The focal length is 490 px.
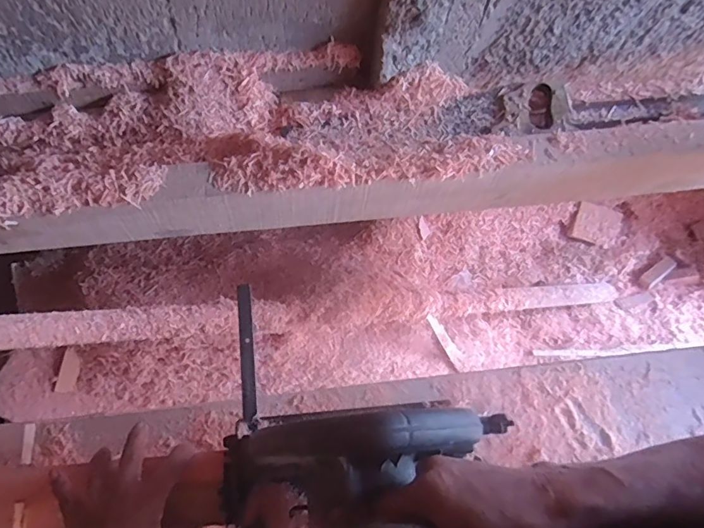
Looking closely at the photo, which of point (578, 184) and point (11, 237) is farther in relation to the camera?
point (578, 184)

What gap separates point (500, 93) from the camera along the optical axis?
89.6 cm

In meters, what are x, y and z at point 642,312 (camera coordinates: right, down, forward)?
(0.810, 0.137, 1.453)

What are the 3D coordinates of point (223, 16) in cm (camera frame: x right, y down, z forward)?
(-20.5, -39.0, 74.7)

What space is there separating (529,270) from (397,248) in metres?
0.46

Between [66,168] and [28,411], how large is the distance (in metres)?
0.58

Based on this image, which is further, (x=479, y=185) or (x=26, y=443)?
(x=479, y=185)

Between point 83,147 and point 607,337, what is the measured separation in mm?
1378

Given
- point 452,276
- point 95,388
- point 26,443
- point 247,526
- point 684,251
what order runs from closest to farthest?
point 247,526 < point 26,443 < point 95,388 < point 452,276 < point 684,251

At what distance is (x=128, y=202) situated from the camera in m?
0.69

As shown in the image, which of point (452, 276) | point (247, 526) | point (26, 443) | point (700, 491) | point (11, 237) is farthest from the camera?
point (452, 276)

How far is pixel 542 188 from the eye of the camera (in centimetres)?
84.9

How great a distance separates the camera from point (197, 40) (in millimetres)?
776

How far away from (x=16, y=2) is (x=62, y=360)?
724 mm

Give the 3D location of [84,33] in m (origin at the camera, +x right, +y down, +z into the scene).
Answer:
(-0.421, -0.362, 0.722)

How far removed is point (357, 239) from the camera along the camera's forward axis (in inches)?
45.51

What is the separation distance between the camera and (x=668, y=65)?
1072 millimetres

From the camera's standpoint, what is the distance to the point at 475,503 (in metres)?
0.33

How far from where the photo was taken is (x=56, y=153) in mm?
811

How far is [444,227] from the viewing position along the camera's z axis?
4.129 ft

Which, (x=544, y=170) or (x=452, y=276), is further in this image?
(x=452, y=276)

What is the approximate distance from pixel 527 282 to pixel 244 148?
96.6cm

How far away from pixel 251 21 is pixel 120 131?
294 mm
